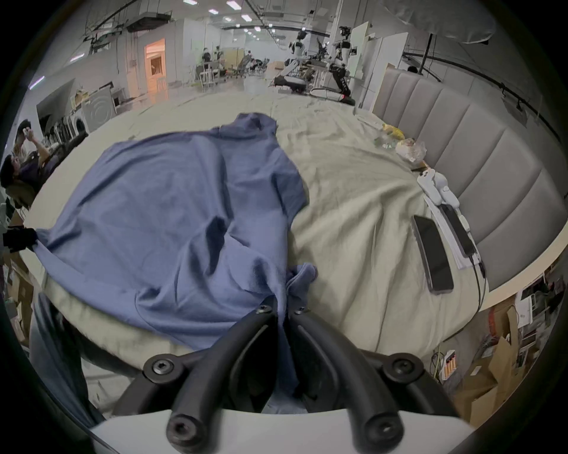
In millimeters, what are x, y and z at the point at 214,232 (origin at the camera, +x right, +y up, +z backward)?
(-85, -6, -195)

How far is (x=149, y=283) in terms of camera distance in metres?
0.15

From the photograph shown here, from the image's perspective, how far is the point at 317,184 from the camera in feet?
0.97

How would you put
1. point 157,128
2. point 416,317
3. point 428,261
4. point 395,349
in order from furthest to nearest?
1. point 157,128
2. point 428,261
3. point 416,317
4. point 395,349

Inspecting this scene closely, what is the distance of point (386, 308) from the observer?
6.94 inches

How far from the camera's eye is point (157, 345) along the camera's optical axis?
11.9 centimetres

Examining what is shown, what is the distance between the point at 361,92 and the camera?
2415 millimetres

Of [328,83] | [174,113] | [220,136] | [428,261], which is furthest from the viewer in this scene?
[328,83]

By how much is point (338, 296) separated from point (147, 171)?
41.0 cm

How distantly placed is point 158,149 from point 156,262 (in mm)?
316

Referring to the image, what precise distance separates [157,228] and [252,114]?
38.5cm

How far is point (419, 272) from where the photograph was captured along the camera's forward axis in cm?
21.3

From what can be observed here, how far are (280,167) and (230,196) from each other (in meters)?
0.10

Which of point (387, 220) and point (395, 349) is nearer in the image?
point (395, 349)

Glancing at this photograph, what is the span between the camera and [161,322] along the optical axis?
121mm

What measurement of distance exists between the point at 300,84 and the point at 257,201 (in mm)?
3966

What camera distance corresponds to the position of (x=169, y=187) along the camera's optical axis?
0.24m

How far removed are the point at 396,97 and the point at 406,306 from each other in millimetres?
952

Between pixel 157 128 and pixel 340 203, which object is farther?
pixel 157 128

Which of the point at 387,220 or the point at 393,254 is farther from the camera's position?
the point at 387,220

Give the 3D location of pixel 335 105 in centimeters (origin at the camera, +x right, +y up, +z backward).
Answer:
(28.6, 68.1, -74.7)

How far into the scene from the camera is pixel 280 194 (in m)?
0.25

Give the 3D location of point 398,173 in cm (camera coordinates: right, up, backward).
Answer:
(31.4, 14.8, -38.0)
